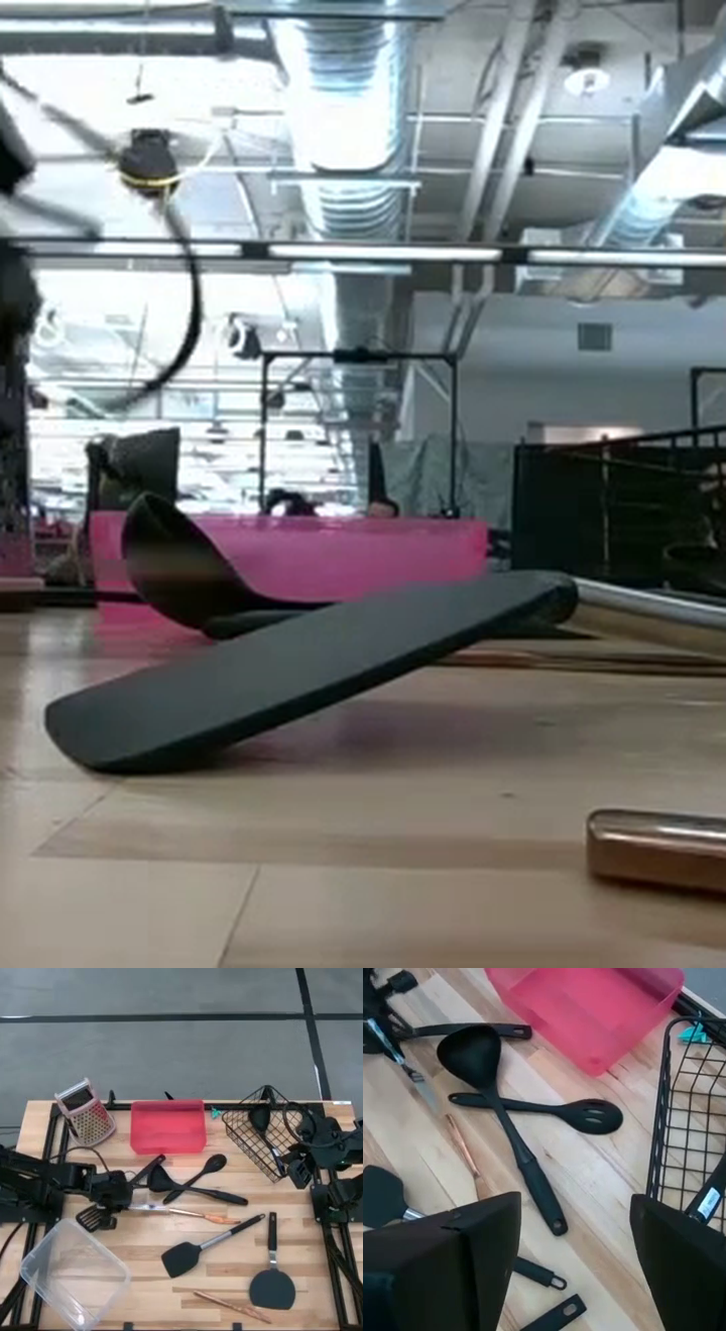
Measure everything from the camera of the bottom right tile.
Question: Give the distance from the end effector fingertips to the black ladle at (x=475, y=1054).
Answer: 431 mm

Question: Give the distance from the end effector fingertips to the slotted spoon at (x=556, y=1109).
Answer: 373 mm

